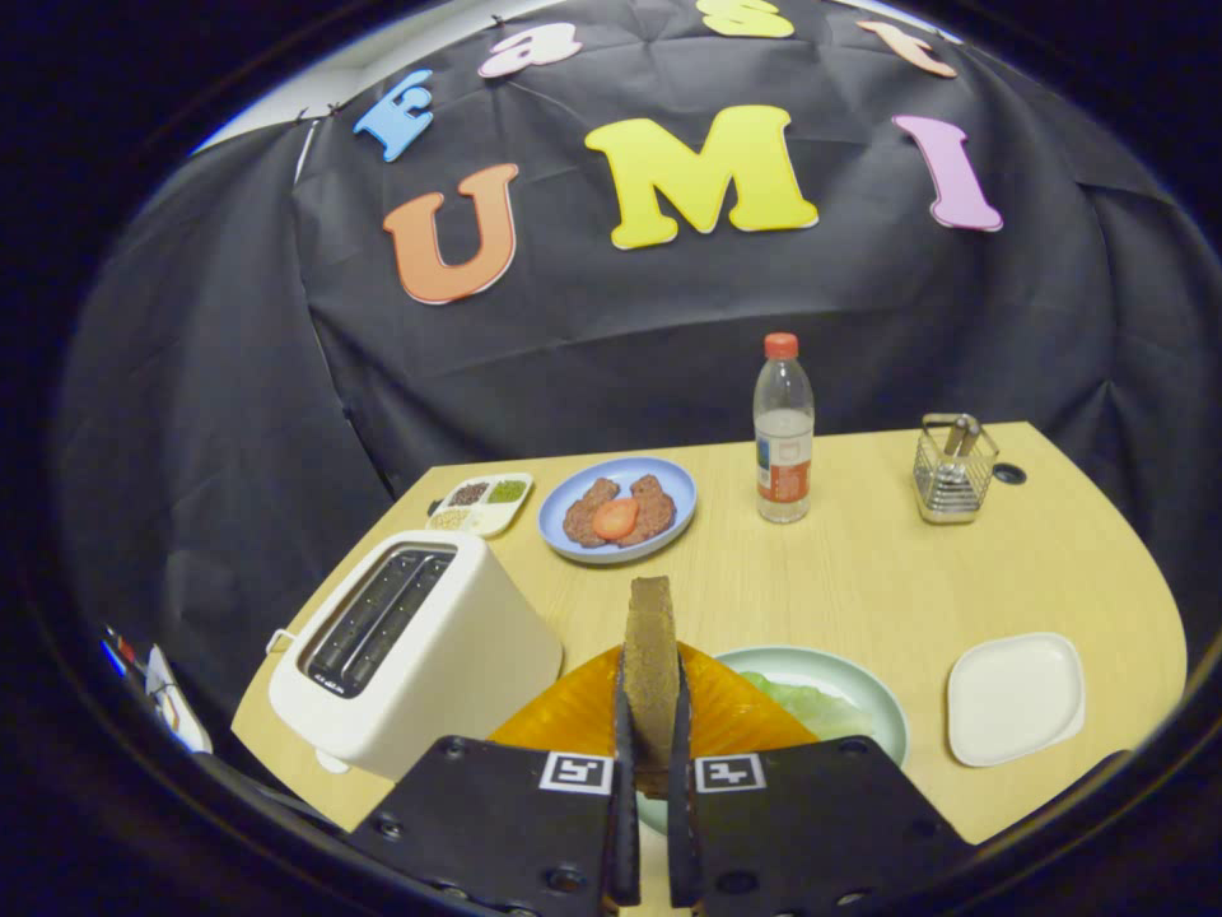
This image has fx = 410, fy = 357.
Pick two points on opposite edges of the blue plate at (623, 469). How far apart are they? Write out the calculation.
Real span ≈ 21.8 cm
Edges: (542, 536), (696, 485)
Span in pixels = √((696 - 542)² + (536 - 485)²) = 162 px
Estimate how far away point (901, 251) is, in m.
0.529
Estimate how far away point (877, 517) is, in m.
0.440
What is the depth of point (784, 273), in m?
0.608
